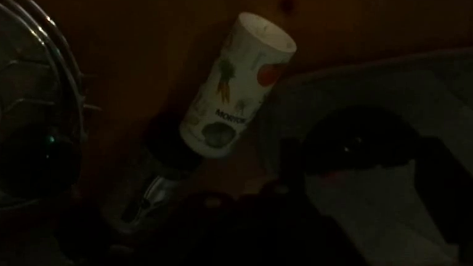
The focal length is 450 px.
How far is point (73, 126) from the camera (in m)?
0.297
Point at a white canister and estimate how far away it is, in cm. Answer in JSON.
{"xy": [258, 48], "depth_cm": 26.2}
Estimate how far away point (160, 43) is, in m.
0.304
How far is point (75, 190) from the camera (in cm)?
36.4
